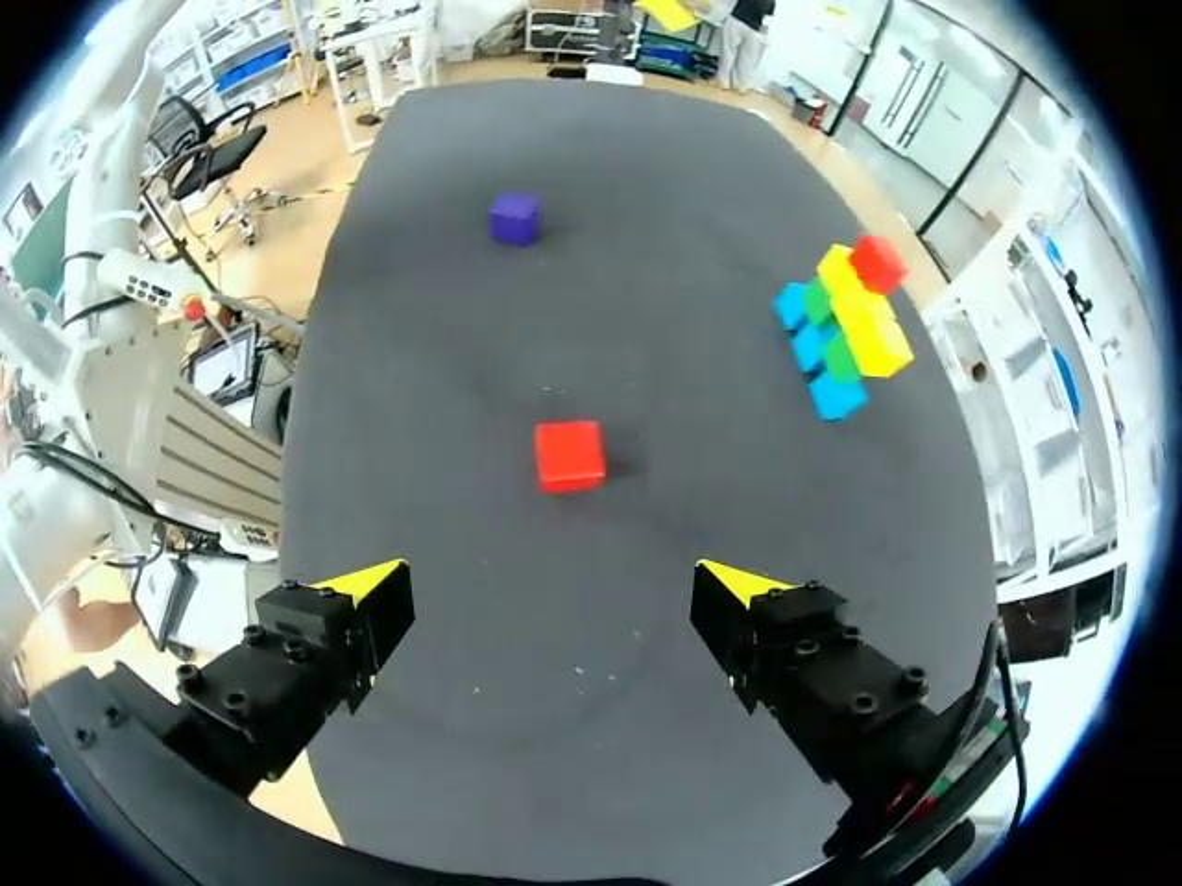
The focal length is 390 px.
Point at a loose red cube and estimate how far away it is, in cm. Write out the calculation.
Pixel: (571, 454)
Opposite edges: (536, 459), (604, 453)
Apparent size = sqrt((604 - 536)^2 + (459 - 453)^2) = 68 px
Physical size: about 3.4 cm
Distance = focal length * physical size / apparent size = 390 * 3.4 / 68 = 19.5 cm
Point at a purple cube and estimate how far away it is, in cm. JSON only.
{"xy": [514, 218], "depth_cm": 25.9}
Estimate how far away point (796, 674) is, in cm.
5.1
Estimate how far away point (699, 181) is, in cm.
35.2
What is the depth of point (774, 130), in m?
0.49
